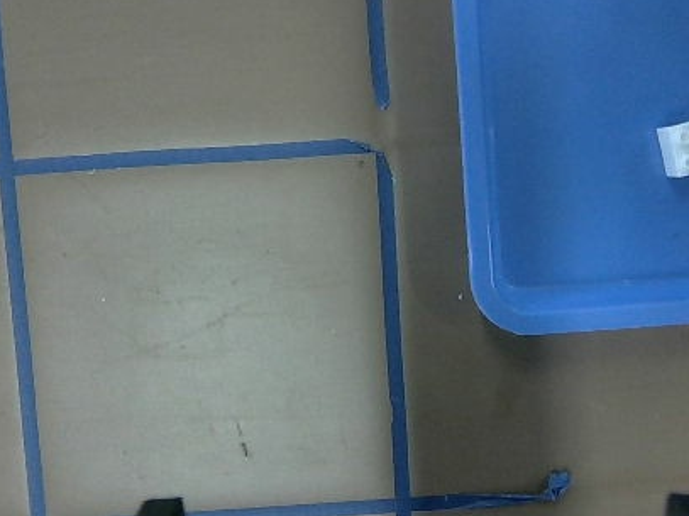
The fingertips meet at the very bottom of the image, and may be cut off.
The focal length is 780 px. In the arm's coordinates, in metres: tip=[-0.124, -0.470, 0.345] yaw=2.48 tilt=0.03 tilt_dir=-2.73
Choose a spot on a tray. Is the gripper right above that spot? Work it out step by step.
Tray: pixel (613, 7)
Going straight down, the gripper lands at: (379, 269)
Error right in the image ≈ 0.151 m
Error up in the image ≈ 0.166 m
Image right, in the arm's axes = (cos(yaw), sin(yaw)) = (cos(2.48), sin(2.48)) = (-0.789, 0.614)
Image up, in the arm's axes = (-sin(yaw), cos(yaw)) = (-0.614, -0.789)
Move = error right * image right + error up * image up = 0.151 * (-0.789, 0.614) + 0.166 * (-0.614, -0.789) = (-0.221, -0.038) m
Goal = tip + move = (-0.124, -0.470) + (-0.221, -0.038) = (-0.345, -0.508) m
Distance to move = sqrt((-0.221)^2 + (-0.038)^2) = 0.224 m
Lined up (within 0.02 m)? 0.224 >= 0.02, so no
